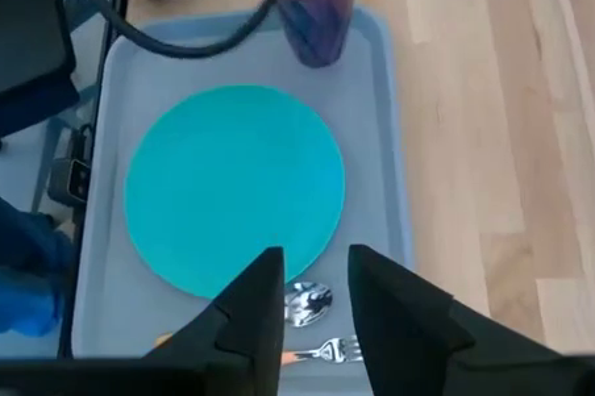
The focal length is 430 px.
(1) Picture the gripper moving 50 centimeters forward the way it points: would its fingertips end up past the fork at x=337, y=351?
Solution: yes
(2) Does a forward move of 50 centimeters take the gripper's fingertips past the purple cup at x=313, y=4?
Solution: yes
(3) To back the gripper away from the fork at x=337, y=351 along the image's horizontal axis, should it move left or right?
Solution: left
(4) Answer down or up: on screen, which way is the purple cup at x=313, y=4 from the fork at x=337, y=351?
Solution: up
